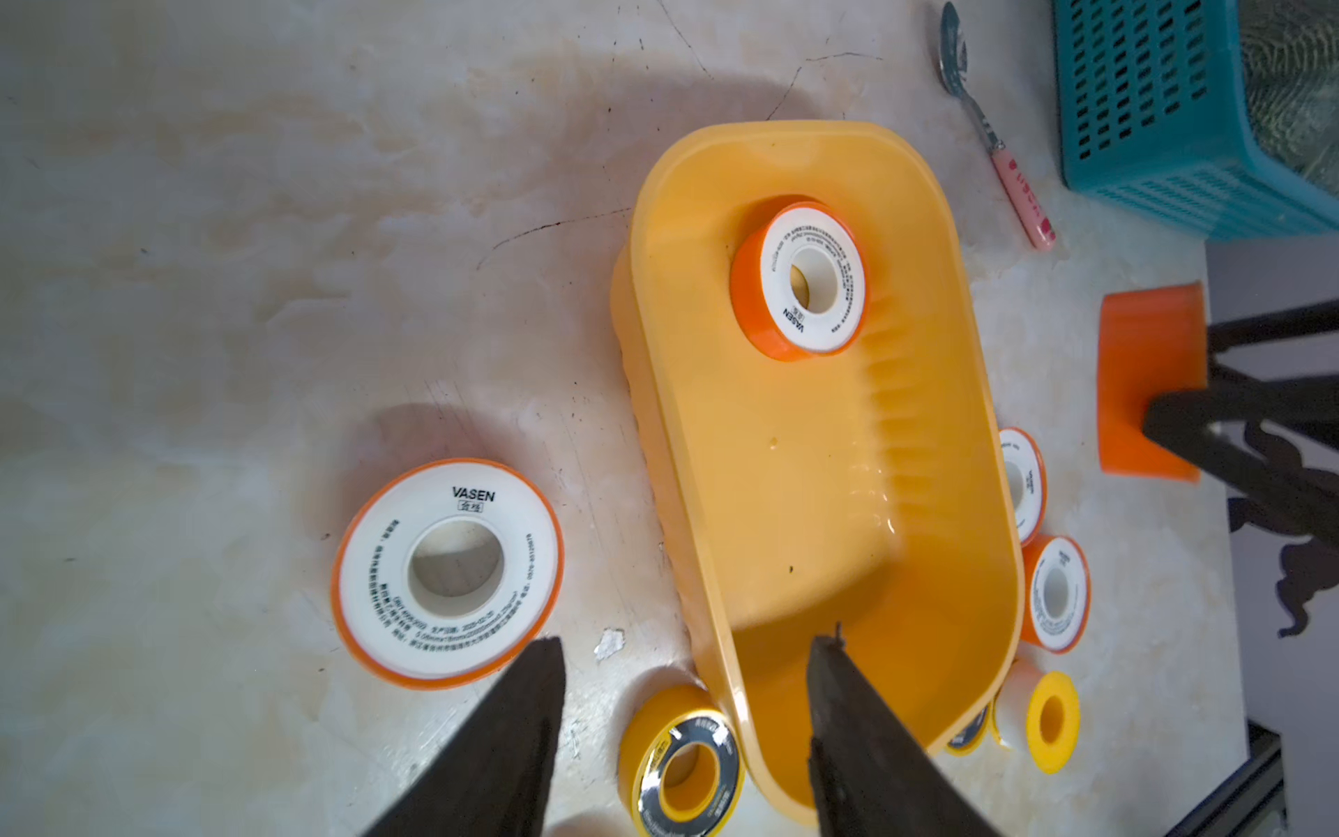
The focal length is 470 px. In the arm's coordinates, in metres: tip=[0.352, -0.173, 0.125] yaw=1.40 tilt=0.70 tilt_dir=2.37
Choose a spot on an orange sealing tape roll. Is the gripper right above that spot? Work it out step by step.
Orange sealing tape roll: at (1057, 588)
Where the gripper would land: (561, 555)
Gap right in the image ≈ 0.324 m
Gap up in the image ≈ -0.047 m
Image right, in the arm's axes = (cos(yaw), sin(yaw)) = (cos(1.40), sin(1.40)) = (0.170, 0.985)
Image up, in the arm's axes = (-sin(yaw), cos(yaw)) = (-0.985, 0.170)
Move = gap right · image right + gap up · image up = 0.324 · (0.170, 0.985) + (-0.047) · (-0.985, 0.170) = (0.101, 0.311) m
Target = tip + move = (0.352, -0.173) + (0.101, 0.311) = (0.453, 0.138) m
Length of the move = √(0.101² + 0.311²) = 0.327 m
Lined up (within 0.02 m)? 0.327 ≥ 0.02, so no
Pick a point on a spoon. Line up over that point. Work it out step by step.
Spoon: at (1034, 219)
Where the gripper would land: (561, 555)
Gap right in the image ≈ 0.329 m
Gap up in the image ≈ 0.194 m
Image right, in the arm's axes = (cos(yaw), sin(yaw)) = (cos(1.40), sin(1.40)) = (0.170, 0.985)
Image up, in the arm's axes = (-sin(yaw), cos(yaw)) = (-0.985, 0.170)
Move = gap right · image right + gap up · image up = 0.329 · (0.170, 0.985) + 0.194 · (-0.985, 0.170) = (-0.135, 0.357) m
Target = tip + move = (0.352, -0.173) + (-0.135, 0.357) = (0.217, 0.184) m
Length of the move = √((-0.135)² + 0.357²) = 0.382 m
Lined up already (within 0.02 m)? 0.382 ≥ 0.02, so no
